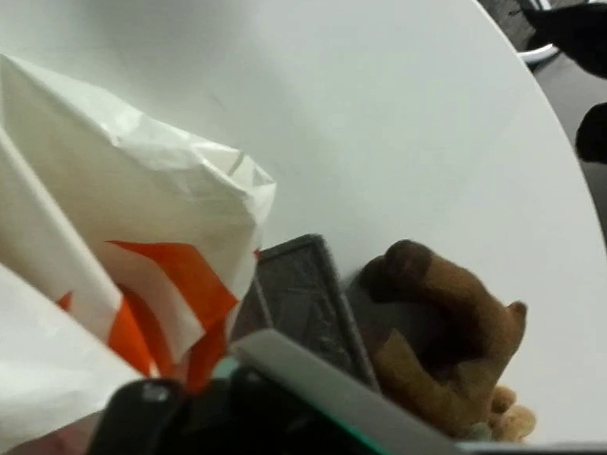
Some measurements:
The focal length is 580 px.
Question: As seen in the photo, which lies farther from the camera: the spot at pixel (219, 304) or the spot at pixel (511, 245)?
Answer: the spot at pixel (511, 245)

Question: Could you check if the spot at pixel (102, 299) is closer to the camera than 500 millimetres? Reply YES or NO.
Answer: YES

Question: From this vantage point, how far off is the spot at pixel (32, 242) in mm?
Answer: roughly 265 millimetres

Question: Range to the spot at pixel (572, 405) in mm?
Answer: roughly 449 millimetres

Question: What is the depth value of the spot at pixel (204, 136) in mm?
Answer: roughly 328 millimetres

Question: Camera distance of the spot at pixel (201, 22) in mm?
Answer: roughly 320 millimetres

